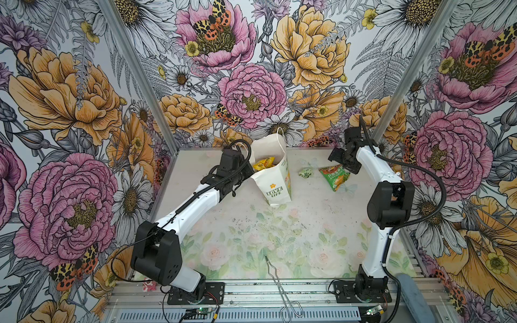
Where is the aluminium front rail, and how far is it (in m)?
(291, 302), 0.742 m
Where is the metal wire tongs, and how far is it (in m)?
(286, 313), 0.719 m
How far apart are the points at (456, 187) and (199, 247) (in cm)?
99.7
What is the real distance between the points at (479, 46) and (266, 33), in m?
0.703
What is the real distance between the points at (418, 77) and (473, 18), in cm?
24.9
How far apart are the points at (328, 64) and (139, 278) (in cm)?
117.6
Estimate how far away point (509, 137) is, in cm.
56.7
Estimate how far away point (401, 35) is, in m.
0.819
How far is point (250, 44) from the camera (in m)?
0.840
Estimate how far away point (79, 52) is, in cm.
62.3
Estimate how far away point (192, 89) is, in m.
0.987
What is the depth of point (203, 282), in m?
0.680
